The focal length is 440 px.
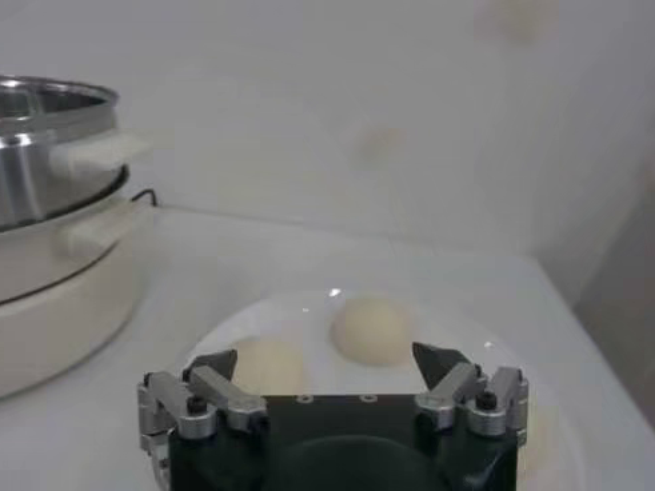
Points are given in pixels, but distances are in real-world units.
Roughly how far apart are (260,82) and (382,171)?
219 mm

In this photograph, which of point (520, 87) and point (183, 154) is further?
point (183, 154)

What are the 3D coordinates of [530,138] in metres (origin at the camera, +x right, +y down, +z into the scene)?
(0.284, -0.151, 0.632)

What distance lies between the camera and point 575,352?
0.52m

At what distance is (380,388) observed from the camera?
1.360 ft

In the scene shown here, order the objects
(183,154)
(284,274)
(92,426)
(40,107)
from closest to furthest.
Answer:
(92,426) < (40,107) < (284,274) < (183,154)

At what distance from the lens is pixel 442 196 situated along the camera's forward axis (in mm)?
675

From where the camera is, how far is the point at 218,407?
0.494 ft

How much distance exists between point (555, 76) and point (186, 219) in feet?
1.89

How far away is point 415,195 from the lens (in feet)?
2.22

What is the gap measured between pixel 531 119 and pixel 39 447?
67.1 cm

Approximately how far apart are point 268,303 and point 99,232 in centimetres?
19.9

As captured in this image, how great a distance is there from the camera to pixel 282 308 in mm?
492

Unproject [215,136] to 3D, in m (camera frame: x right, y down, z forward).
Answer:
(-0.172, -0.166, 0.666)

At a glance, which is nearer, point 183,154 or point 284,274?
point 284,274

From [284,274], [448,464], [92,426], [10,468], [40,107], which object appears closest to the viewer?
[448,464]

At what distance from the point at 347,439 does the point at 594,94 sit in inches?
25.20

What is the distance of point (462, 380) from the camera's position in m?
0.17

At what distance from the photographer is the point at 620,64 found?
58.9 centimetres

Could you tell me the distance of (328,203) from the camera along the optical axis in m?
0.69

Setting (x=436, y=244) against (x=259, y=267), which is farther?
(x=436, y=244)

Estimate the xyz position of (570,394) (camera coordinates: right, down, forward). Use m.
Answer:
(0.249, 0.153, 0.458)

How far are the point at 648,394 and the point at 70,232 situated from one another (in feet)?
2.95
